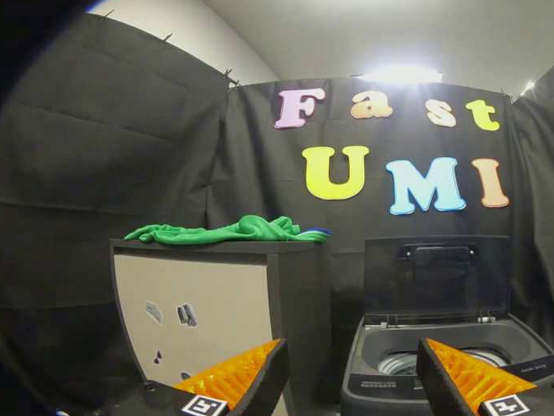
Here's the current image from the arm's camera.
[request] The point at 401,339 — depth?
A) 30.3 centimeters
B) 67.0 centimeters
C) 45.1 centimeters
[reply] C
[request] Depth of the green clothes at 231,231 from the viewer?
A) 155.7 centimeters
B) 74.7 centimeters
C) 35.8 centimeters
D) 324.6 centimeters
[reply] C
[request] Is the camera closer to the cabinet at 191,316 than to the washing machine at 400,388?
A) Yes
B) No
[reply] B
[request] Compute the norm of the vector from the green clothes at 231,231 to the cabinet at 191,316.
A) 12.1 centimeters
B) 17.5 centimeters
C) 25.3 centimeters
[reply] B
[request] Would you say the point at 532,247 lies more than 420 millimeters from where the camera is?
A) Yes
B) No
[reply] A
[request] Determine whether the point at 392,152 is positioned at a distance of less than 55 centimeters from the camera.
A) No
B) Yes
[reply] A
